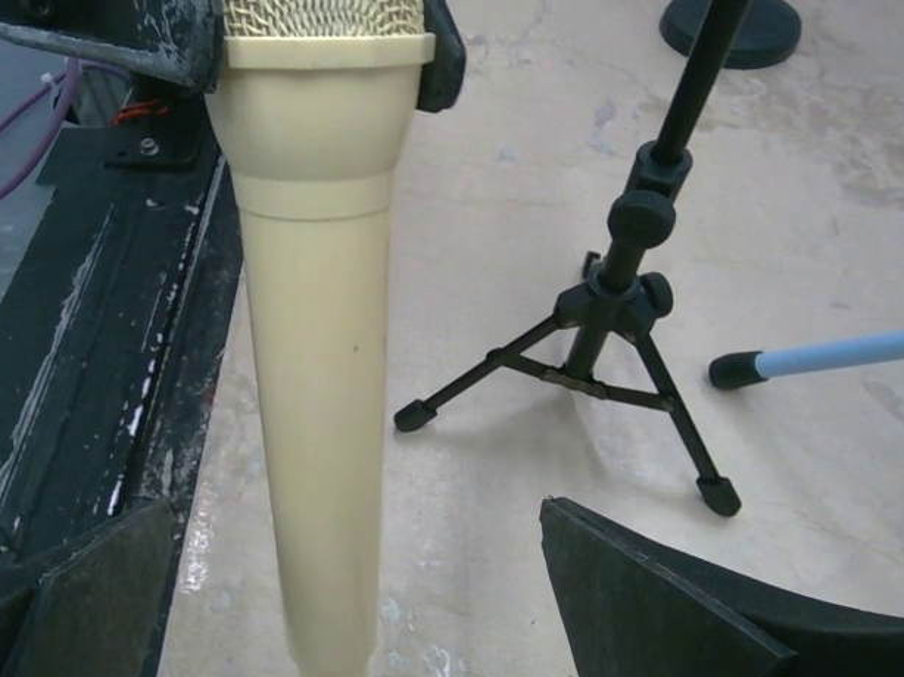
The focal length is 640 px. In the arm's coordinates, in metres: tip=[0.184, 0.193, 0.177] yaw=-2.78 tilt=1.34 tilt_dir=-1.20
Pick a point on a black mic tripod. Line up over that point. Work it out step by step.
Black mic tripod: at (620, 300)
Where the gripper would land: (363, 574)
Offset right in the image ~ 0.110 m
Offset up in the image ~ 0.122 m
Image right, in the arm's axes = (cos(yaw), sin(yaw)) = (cos(-2.78), sin(-2.78)) = (-0.935, -0.354)
Image up, in the arm's axes = (-sin(yaw), cos(yaw)) = (0.354, -0.935)
Move = offset right * image right + offset up * image up = 0.110 * (-0.935, -0.354) + 0.122 * (0.354, -0.935) = (-0.060, -0.153) m
Goal = tip + move = (0.184, 0.193) + (-0.060, -0.153) = (0.124, 0.040) m
Length of the move = sqrt((-0.060)**2 + (-0.153)**2) = 0.164 m
Lined up to begin with (within 0.02 m)? 0.164 >= 0.02, so no
